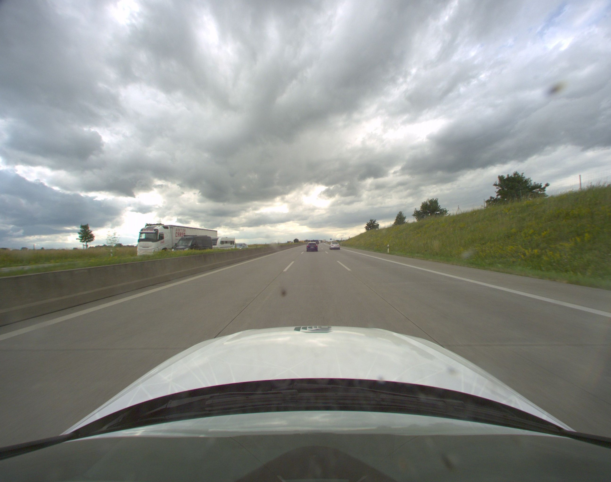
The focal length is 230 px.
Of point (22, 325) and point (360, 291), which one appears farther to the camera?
point (360, 291)

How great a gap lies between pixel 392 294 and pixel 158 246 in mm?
29665

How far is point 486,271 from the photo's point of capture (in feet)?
35.4

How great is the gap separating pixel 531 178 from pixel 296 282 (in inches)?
1430

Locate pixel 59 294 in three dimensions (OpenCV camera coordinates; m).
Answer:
(-5.96, 1.28, 5.44)

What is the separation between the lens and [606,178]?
54.2 feet

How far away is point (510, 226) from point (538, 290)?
48.8ft

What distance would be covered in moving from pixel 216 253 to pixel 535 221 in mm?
22984

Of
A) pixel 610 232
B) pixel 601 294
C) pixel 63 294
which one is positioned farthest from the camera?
pixel 610 232

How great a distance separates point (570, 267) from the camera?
1078 cm

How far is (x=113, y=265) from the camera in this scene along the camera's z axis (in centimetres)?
707

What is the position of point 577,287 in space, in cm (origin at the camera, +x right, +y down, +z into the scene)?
(808, 143, 689)

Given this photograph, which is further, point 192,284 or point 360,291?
point 192,284

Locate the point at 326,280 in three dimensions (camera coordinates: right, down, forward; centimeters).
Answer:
(67, 157, 889)

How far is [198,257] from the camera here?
12263 millimetres

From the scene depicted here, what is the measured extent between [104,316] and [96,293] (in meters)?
1.99

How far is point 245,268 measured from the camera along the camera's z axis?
1372 centimetres

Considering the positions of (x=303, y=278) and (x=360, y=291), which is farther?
(x=303, y=278)

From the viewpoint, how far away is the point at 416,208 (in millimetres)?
55332

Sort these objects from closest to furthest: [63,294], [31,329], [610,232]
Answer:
1. [31,329]
2. [63,294]
3. [610,232]

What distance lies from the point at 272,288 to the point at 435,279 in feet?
20.4

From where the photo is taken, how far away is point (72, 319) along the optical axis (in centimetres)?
470

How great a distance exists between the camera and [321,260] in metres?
18.0
